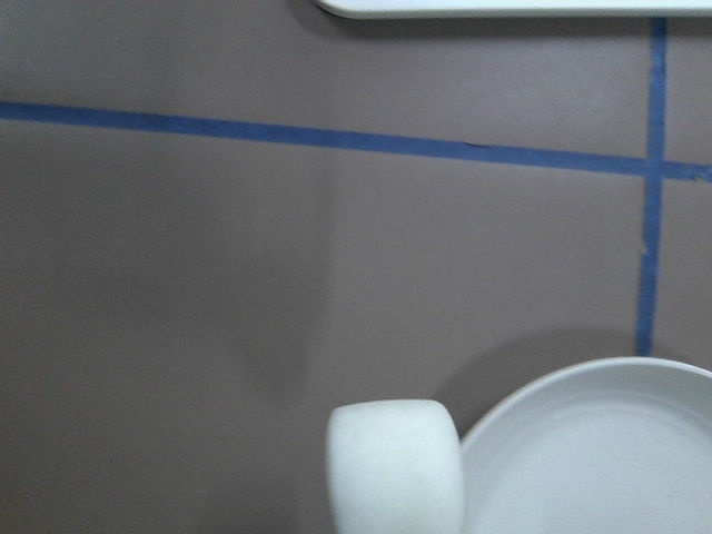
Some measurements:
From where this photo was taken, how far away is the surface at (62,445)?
260 millimetres

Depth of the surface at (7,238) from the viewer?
271 millimetres

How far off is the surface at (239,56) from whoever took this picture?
283 millimetres

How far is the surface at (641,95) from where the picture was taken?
286 millimetres

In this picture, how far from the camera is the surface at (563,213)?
278 millimetres

